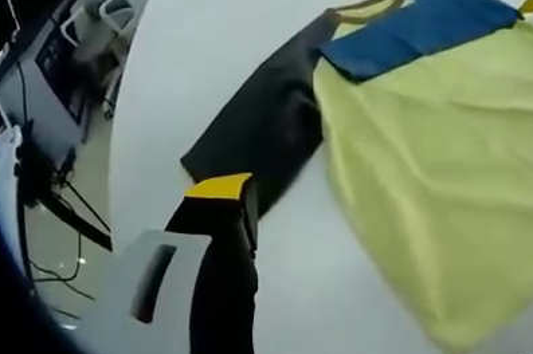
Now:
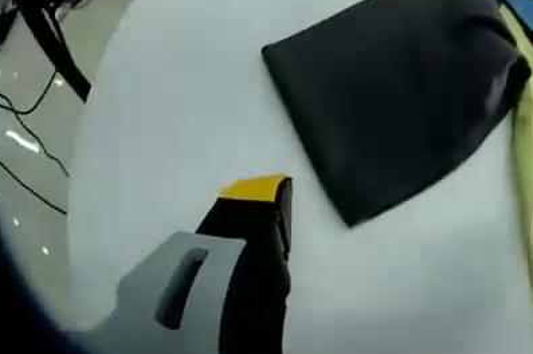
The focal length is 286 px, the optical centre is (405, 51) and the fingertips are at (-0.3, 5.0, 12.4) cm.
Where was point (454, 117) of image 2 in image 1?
[283, 164]
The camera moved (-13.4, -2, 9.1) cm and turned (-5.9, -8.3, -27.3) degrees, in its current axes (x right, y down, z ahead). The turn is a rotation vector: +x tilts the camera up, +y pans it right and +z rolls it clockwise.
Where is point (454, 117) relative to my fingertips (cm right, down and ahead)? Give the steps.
Same point in image 1: (283, 164)
Lens distortion: too large to triangulate
Depth by eye ≈ 15.7 cm
Right of the camera = (x − centre x) × depth ÷ focal length = (454 − 405) × 15.7 ÷ 286 = 2.7 cm
Down from the camera = (y − centre y) × depth ÷ focal length = (117 − 51) × 15.7 ÷ 286 = 3.6 cm
Offset = (right, down, depth) − fingertips = (2.7, 3.6, 15.7) − (-0.3, 5.0, 12.4) = (3.0, -1.4, 3.3) cm
Is that point where the fingertips would close? no
